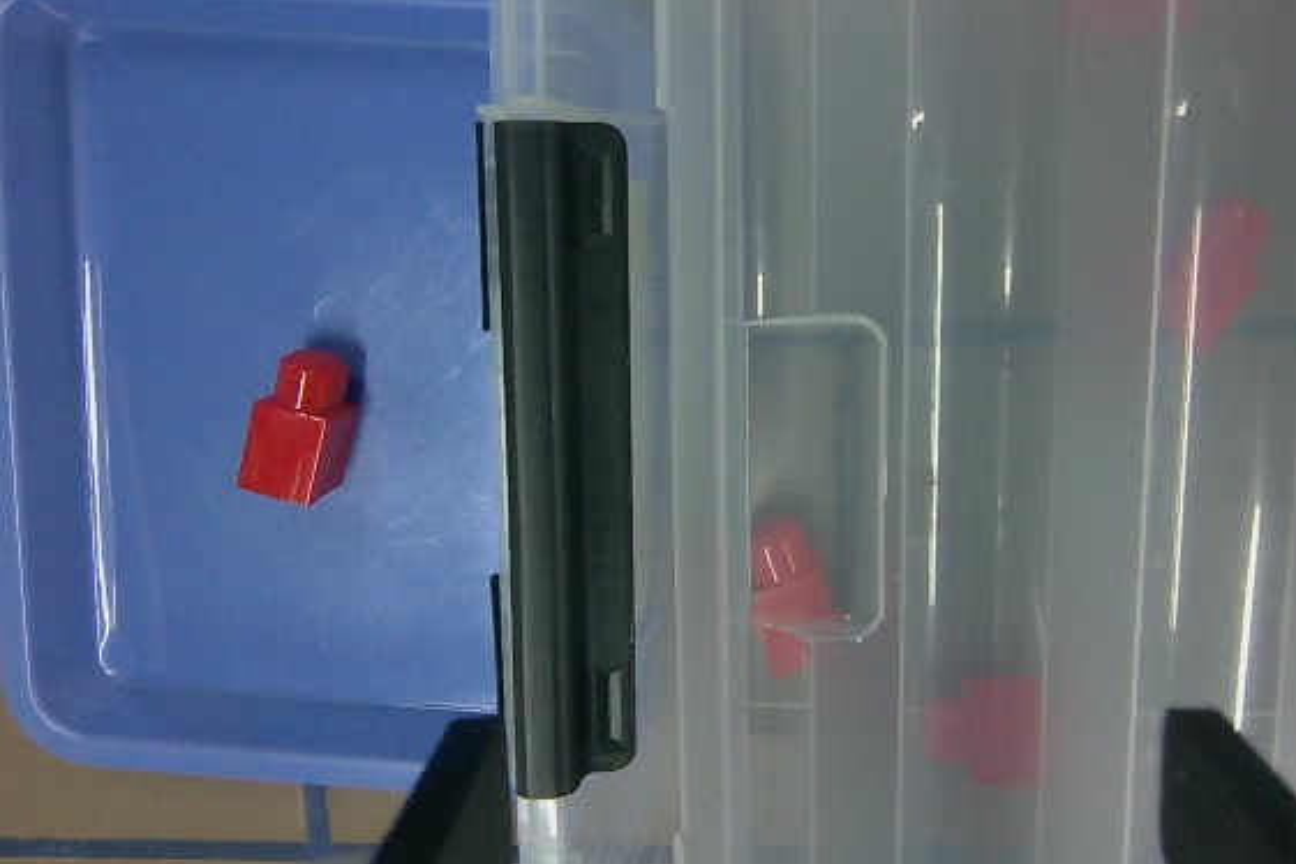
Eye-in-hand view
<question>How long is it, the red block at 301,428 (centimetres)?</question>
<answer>6.0</answer>
